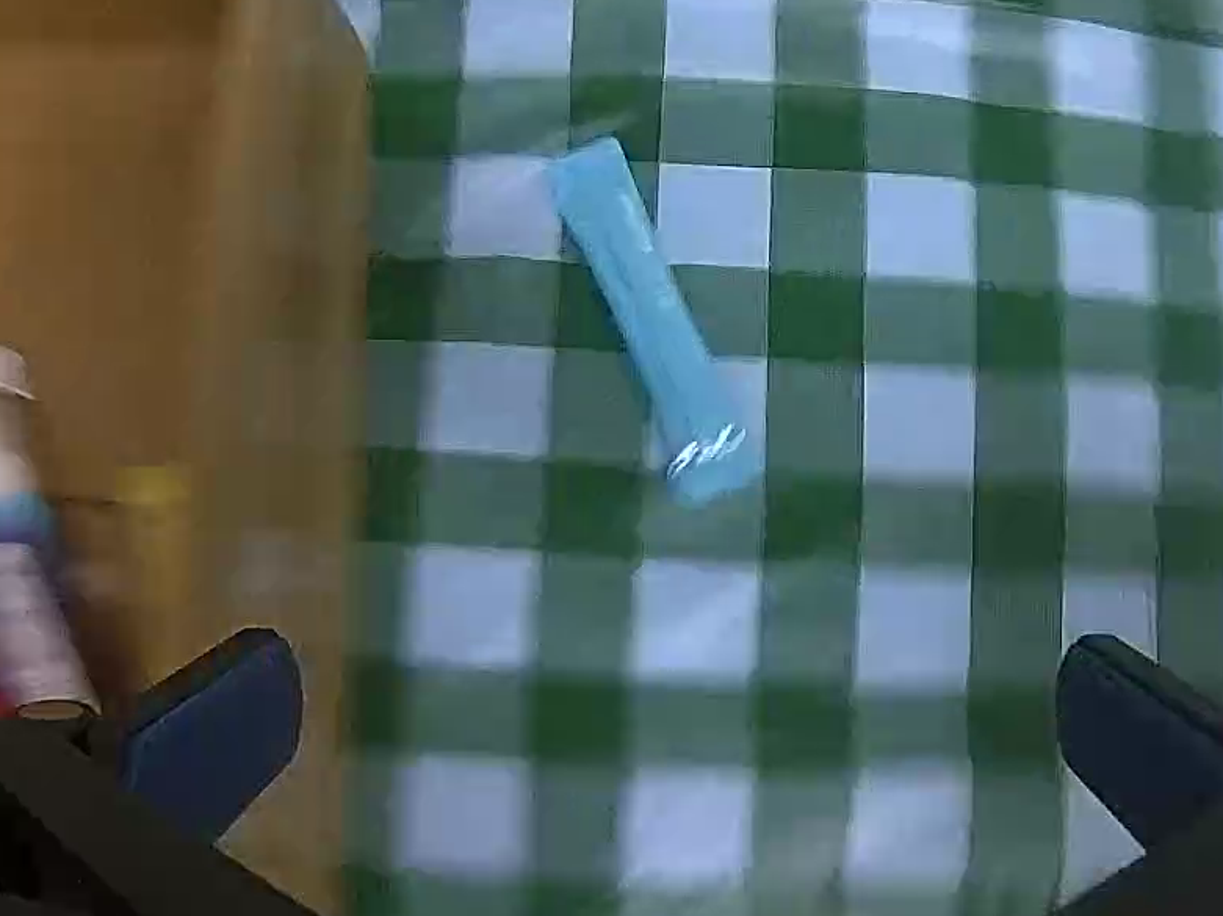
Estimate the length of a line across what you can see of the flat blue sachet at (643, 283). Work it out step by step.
True span ~ 10.9 cm
Edges: (585, 142), (729, 493)
Span in pixels = sqrt((729 - 585)**2 + (493 - 142)**2) = 379 px
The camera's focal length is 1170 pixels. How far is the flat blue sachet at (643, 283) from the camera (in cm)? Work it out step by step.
Depth = focal length * true span / span in pixels = 1170 * 10.9 / 379 = 33.6 cm
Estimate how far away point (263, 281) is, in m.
0.239
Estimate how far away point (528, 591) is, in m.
0.311
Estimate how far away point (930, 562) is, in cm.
31.9
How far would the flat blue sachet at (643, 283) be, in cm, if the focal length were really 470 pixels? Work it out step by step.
Depth = focal length * true span / span in pixels = 470 * 10.9 / 379 = 13.5 cm
